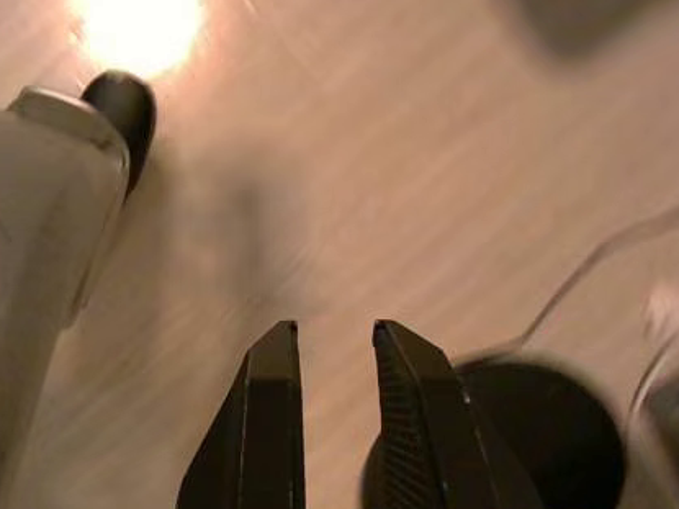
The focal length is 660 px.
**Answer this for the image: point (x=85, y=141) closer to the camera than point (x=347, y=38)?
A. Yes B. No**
A. Yes

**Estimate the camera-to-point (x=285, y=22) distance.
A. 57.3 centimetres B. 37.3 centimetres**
A. 57.3 centimetres

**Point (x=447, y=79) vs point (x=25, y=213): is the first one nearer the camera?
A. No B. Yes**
A. No

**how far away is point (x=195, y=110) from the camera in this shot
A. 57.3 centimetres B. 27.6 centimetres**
A. 57.3 centimetres

